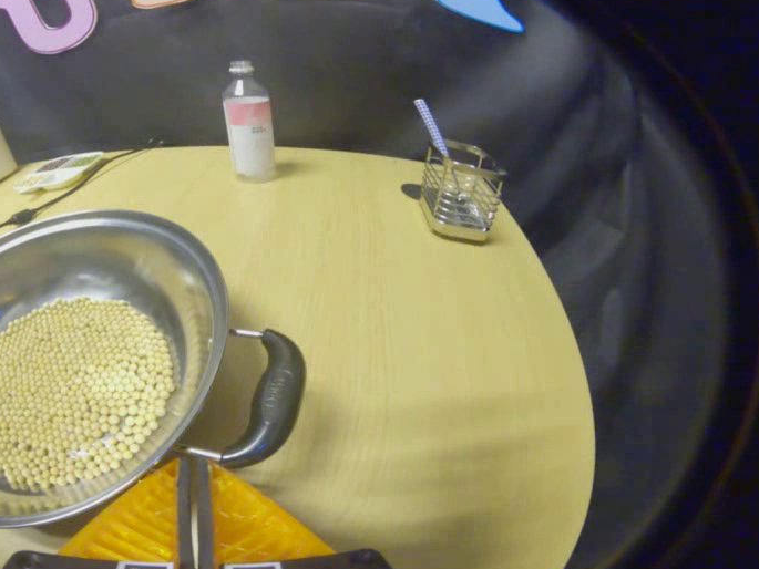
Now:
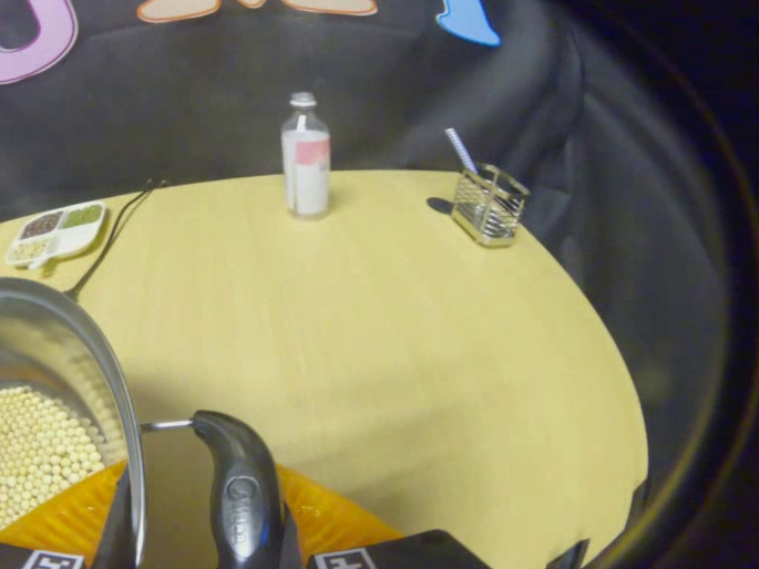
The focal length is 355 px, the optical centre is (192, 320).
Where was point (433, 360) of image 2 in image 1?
[246, 310]
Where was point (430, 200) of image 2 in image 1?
[404, 186]
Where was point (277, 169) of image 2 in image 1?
hidden
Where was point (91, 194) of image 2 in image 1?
[107, 147]
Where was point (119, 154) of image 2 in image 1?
[132, 117]
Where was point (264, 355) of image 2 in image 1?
hidden
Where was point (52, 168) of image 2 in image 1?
[82, 124]
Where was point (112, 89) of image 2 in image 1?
[127, 62]
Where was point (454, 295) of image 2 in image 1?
[339, 262]
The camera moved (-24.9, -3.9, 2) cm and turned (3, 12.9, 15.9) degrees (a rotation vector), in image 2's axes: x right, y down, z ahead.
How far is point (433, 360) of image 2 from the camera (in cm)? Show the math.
Same point in image 1: (246, 310)
Lens distortion: too large to triangulate
Depth by eye ≈ 27.6 cm
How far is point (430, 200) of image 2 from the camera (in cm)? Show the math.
Same point in image 1: (404, 186)
Lens distortion: too large to triangulate
Depth by eye ≈ 45.6 cm
